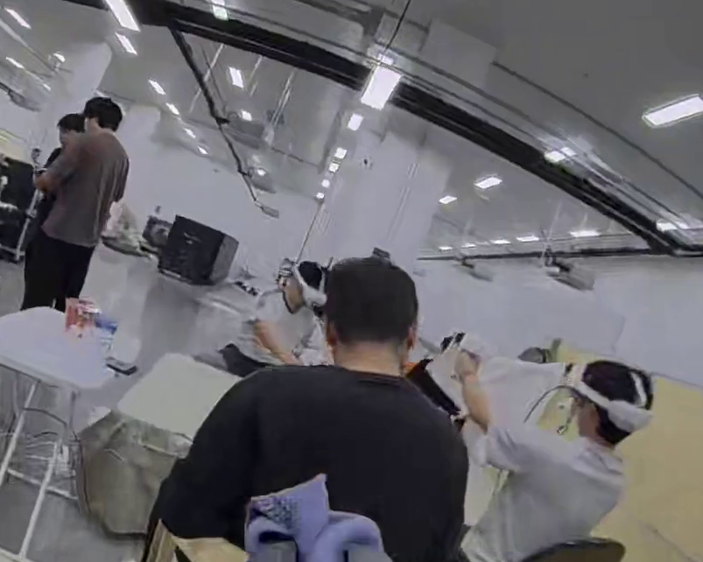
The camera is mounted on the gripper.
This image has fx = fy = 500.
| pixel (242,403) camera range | 0.76 m |
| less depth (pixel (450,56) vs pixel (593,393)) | pixel (593,393) |
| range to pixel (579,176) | 6.36 m |
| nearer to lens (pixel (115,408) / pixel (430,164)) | pixel (115,408) |
